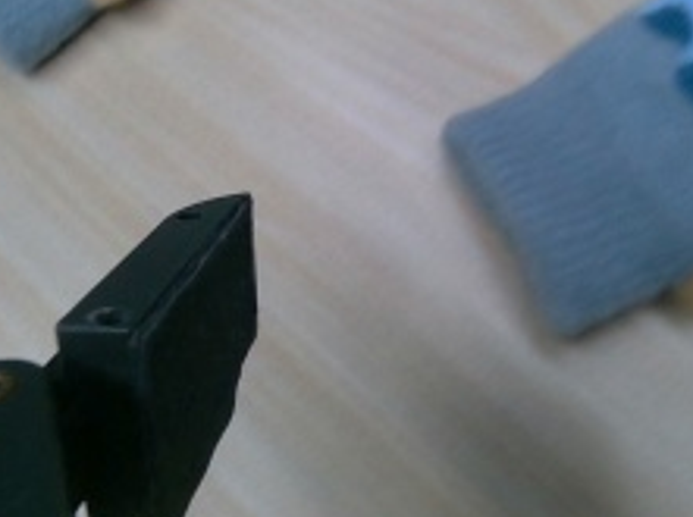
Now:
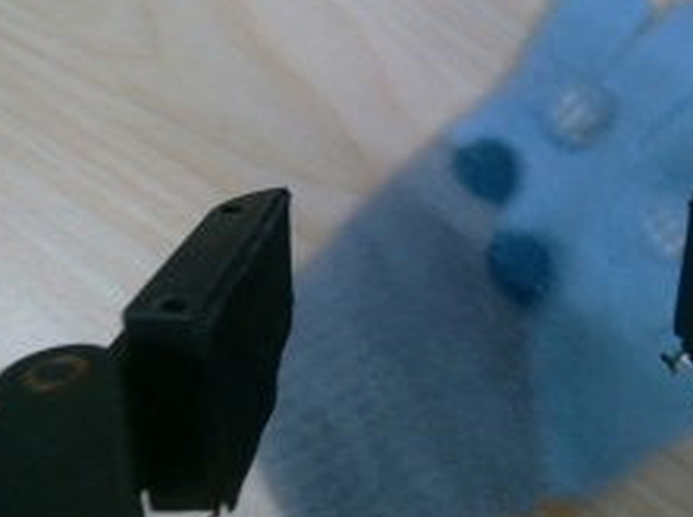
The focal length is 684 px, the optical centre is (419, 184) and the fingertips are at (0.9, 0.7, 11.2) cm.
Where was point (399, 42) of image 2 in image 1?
out of view
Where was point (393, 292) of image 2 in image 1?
[598, 107]
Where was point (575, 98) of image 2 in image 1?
out of view
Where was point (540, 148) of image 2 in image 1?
out of view
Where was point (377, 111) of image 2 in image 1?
[569, 9]
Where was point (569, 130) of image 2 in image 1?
out of view
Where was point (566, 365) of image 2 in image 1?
out of view
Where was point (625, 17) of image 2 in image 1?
out of view
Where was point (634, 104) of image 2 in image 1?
out of view
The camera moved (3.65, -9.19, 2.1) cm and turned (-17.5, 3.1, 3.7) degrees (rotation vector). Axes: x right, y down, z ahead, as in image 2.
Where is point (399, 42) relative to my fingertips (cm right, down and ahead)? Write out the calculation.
In image 1: out of view, so can't triangulate
Depth ≈ 15.0 cm
Right of the camera = (x − centre x) × depth ÷ focal length = (399 − 419) × 15.0 ÷ 684 = -0.4 cm
Down from the camera = (y − centre y) × depth ÷ focal length = (42 − 184) × 15.0 ÷ 684 = -3.1 cm
Offset = (right, down, depth) − fingertips = (-0.4, -3.1, 15.0) − (0.9, 0.7, 11.2) = (-1.3, -3.8, 3.8) cm
Between the fingers? no
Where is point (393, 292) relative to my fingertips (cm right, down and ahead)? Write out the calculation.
In image 1: (598, 107)
Lens distortion: small
Corrected for the turn = (598, 107) rotated by (17.5, -3.1, -3.7) degrees = (560, -128)
Shift in y = -128 − 292 = -420 px
Pixels from centre = -128 − 184 = -312 px
Depth = (focal length × move down − pixels from centre × move ahead) ÷ shift = (684 × (-9.19) − (-312) × 2.1) ÷ (-420) = (-6285.96 − (-655.2)) ÷ (-420) = -5630.76 ÷ (-420) = 13.4 cm
Right of the camera = (x − centre x) × depth ÷ focal length = (393 − 419) × 13.4 ÷ 684 = -0.5 cm
Down from the camera = (y − centre y) × depth ÷ focal length = (292 − 184) × 13.4 ÷ 684 = 2.1 cm
Offset = (right, down, depth) − fingertips = (-0.5, 2.1, 13.4) − (0.9, 0.7, 11.2) = (-1.4, 1.4, 2.2) cm
Between the fingers? no
